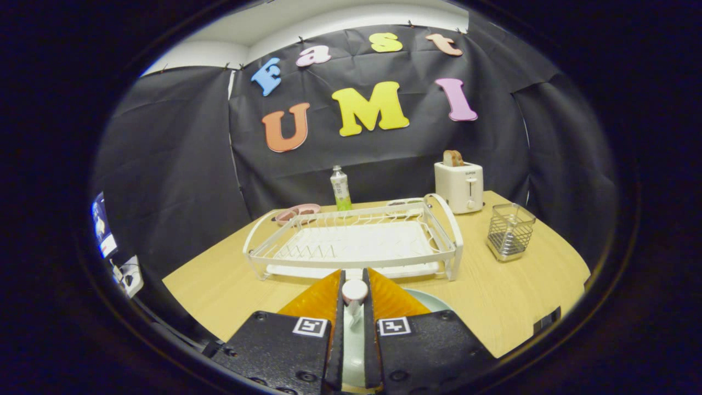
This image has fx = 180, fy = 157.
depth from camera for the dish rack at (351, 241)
Roughly 44.5cm.

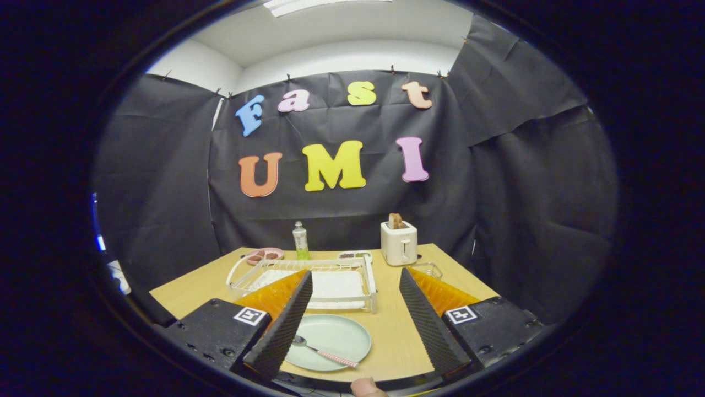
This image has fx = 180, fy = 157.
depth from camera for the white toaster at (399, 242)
Roughly 64.1cm.

